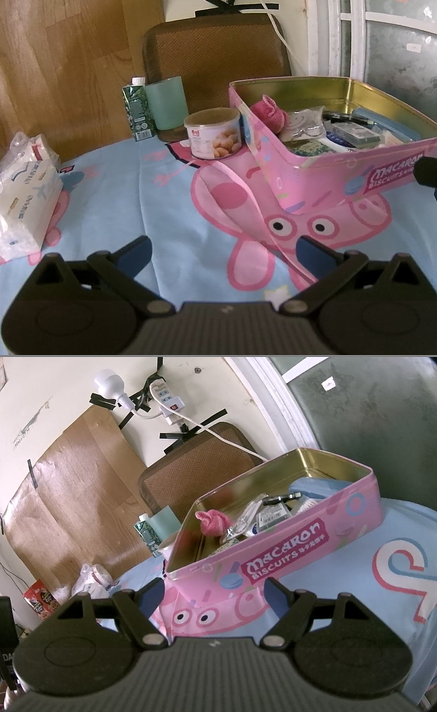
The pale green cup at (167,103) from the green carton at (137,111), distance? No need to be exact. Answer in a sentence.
It's about 6cm.
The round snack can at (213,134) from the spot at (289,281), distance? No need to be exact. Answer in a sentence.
It's about 21cm.
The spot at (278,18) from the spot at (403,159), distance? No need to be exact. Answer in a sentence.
It's about 50cm.
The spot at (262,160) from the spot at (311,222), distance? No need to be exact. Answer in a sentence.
It's about 10cm.
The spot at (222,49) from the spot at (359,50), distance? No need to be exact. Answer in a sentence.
It's about 34cm.
